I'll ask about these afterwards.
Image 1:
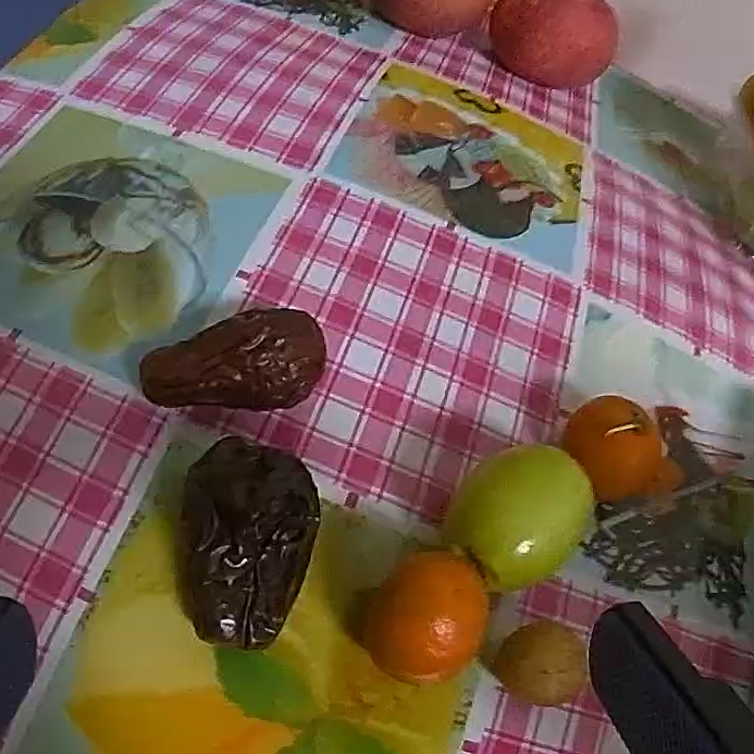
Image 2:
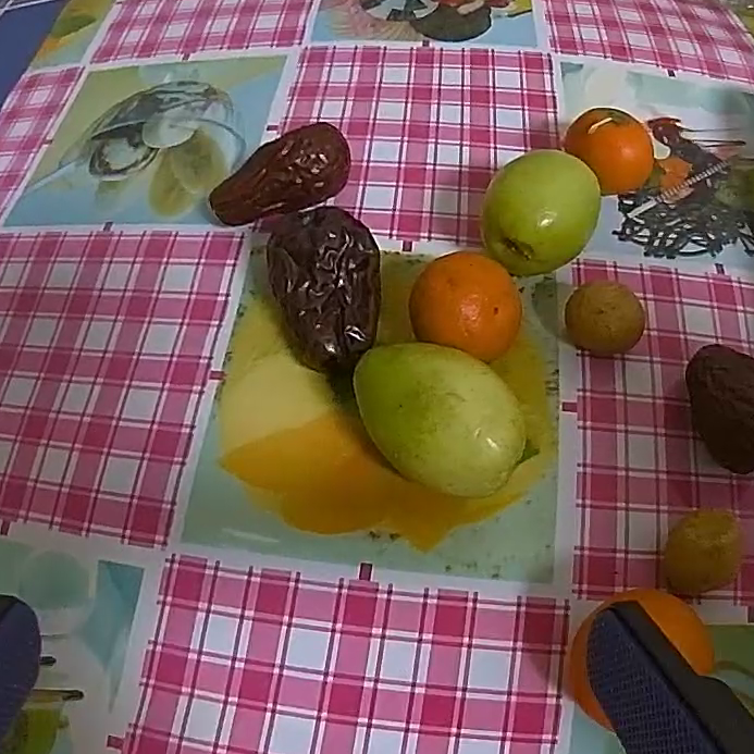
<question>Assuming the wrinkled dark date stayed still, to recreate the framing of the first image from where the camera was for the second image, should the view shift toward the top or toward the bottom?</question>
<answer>Toward the top.</answer>
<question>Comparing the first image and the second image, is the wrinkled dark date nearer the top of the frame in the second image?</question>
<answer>Yes.</answer>
